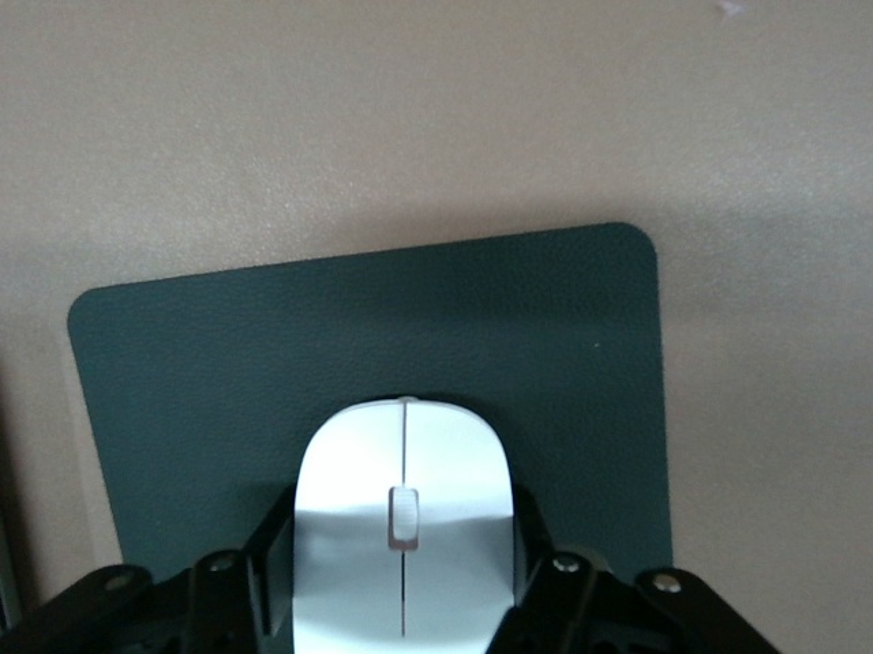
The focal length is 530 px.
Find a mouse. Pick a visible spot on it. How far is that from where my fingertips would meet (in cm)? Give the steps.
Where the fingertips would meet: pixel (407, 532), depth ≈ 16.4 cm
Mouse: pixel (404, 534), depth ≈ 13.8 cm
Forward = object depth - fingertip depth = 13.8 - 16.4 = -2.6 cm
Right of the fingertips ≈ 0.1 cm
Down from the fingertips ≈ -0.9 cm
Total distance = √(forward² + right² + down²) = √((-2.6)² + 0.1² + (-0.9)²) = 2.8 cm
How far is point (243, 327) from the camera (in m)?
0.146
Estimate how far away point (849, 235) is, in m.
0.145
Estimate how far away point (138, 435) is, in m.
0.150
